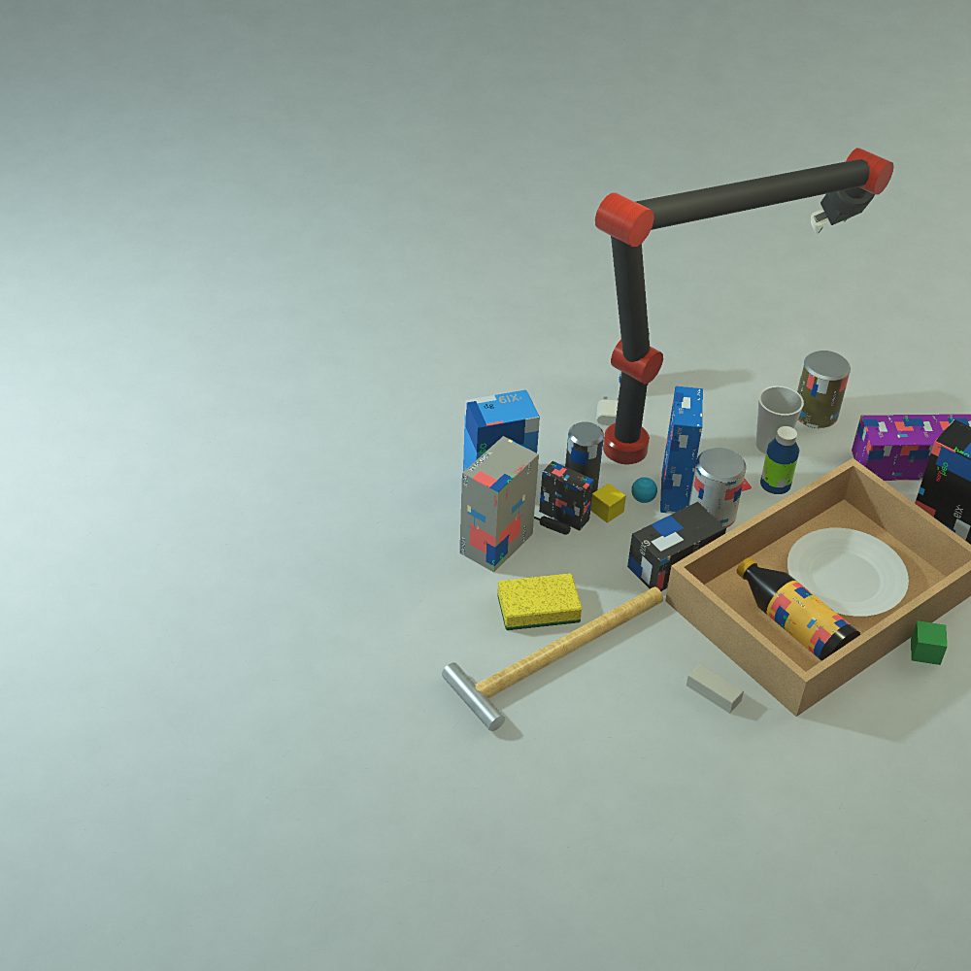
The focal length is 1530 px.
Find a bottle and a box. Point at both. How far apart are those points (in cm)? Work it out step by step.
Bottle: at (797, 610), depth ≈ 212.3 cm
Box: at (566, 495), depth ≈ 227.4 cm
Offset in the image plane ≈ 35.1 cm
Depth offset = 227.4 - 212.3 = 15.1 cm
Total distance = √(offset in the image plane² + depth offset²) = √(35.1² + 15.1²) = 38.2 cm
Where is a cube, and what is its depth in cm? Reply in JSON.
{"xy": [608, 503], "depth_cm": 229.8}
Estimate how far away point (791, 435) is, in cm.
231.7
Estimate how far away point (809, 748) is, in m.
2.03
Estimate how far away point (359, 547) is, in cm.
226.6
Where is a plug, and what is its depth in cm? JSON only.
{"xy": [607, 412], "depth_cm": 247.0}
